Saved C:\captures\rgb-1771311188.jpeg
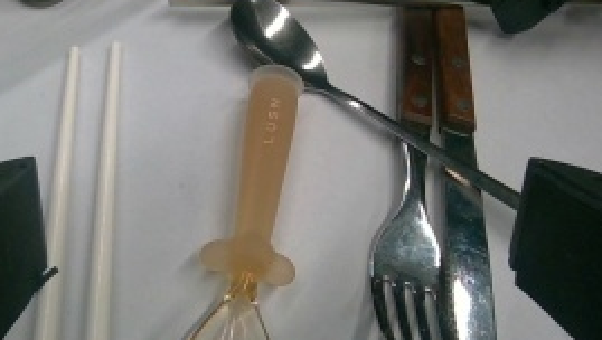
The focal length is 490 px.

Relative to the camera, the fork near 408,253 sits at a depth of 16.2 cm.
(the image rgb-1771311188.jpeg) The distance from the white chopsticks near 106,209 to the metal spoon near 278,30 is 10.2 cm.
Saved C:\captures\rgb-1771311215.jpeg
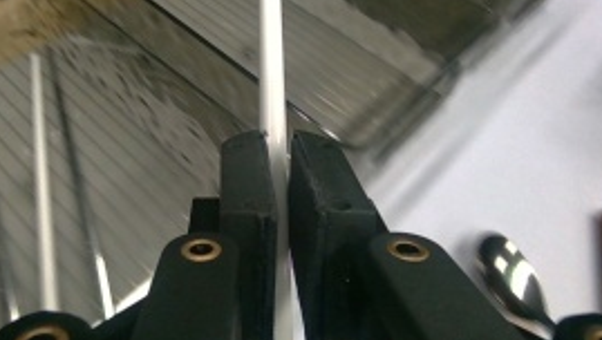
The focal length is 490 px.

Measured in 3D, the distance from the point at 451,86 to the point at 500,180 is 6.9 cm.
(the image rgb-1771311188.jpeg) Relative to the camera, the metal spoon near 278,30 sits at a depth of 20.0 cm.
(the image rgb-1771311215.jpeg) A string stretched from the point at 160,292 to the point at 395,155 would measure 28.0 cm.
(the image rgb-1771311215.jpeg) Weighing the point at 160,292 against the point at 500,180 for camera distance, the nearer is the point at 160,292.
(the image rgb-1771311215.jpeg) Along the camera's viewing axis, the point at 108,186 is 27.3 cm out.
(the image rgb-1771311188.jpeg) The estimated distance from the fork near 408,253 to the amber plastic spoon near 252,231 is 5.2 cm.
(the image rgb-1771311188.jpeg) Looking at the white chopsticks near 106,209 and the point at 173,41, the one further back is the point at 173,41.
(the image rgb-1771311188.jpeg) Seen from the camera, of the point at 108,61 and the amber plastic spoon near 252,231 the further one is the point at 108,61.
